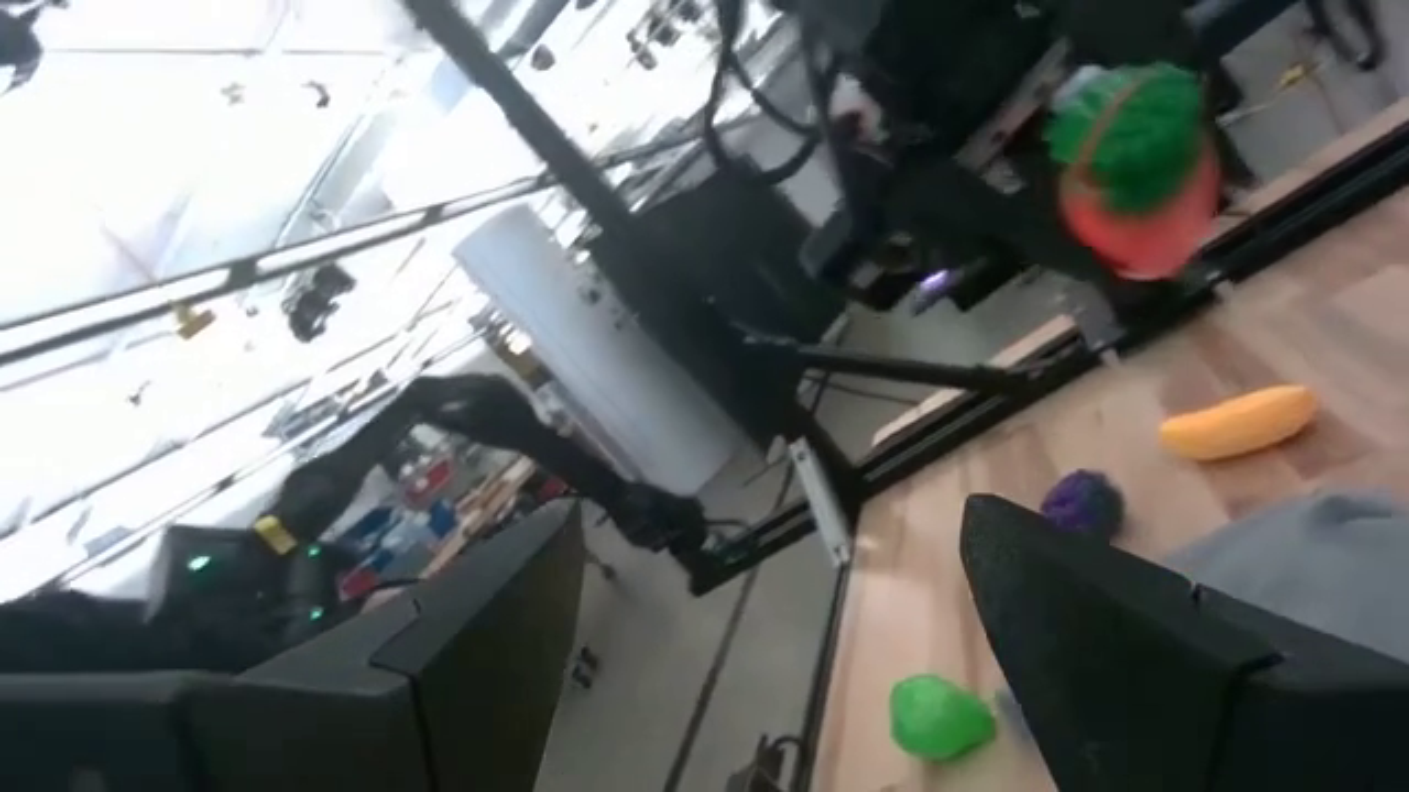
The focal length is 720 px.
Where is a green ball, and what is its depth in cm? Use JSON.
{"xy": [941, 716], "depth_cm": 42.9}
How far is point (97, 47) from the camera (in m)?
2.600
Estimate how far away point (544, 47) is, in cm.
396.0
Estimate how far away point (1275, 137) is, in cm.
273.8
